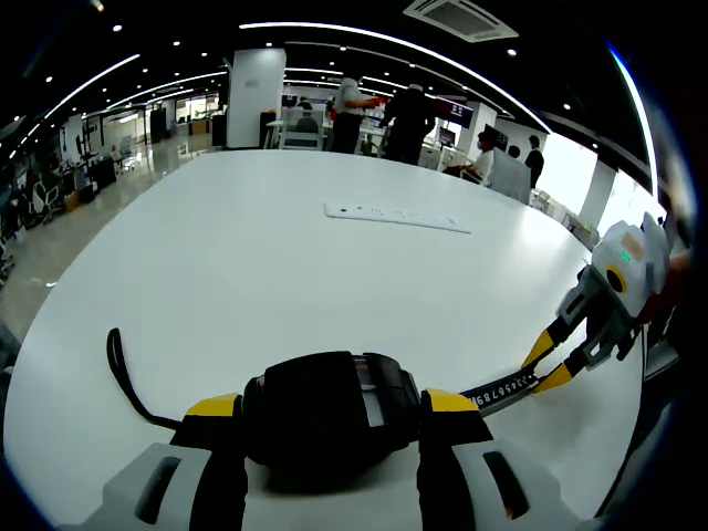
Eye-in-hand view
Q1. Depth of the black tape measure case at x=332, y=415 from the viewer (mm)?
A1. It's roughly 66 mm from the lens.

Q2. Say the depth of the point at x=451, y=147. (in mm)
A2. It's 3042 mm away.

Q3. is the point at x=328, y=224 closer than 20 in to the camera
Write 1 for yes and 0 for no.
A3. 1

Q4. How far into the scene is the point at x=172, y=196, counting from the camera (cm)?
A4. Maybe 37.0 cm.

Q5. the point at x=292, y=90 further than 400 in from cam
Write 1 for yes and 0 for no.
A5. 0

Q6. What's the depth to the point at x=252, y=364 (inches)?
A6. The point at x=252, y=364 sits about 6.3 in away.

